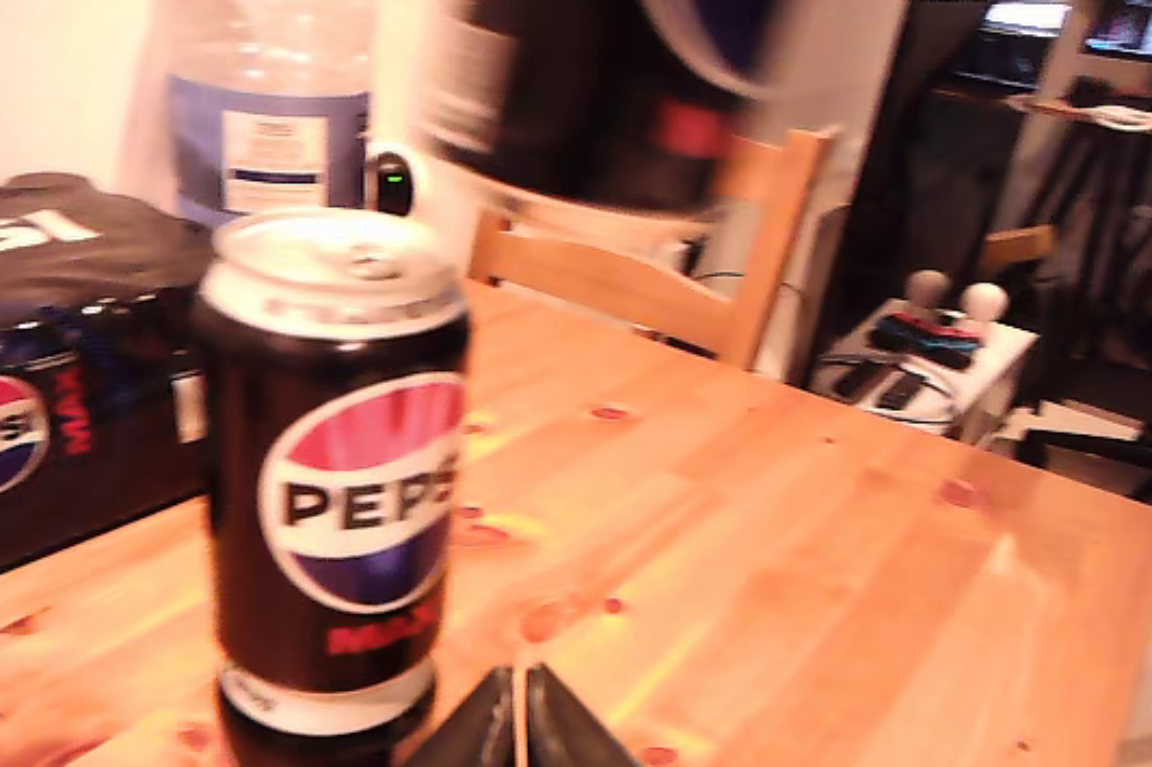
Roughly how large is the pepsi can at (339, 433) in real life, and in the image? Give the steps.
Real size ~ 13.5 cm
Edge pixels: (322, 208), (362, 729)
Apparent size = sqrt((362 - 322)**2 + (729 - 208)**2) = 523 px
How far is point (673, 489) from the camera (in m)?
0.611
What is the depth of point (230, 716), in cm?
27.0
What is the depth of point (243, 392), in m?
0.210
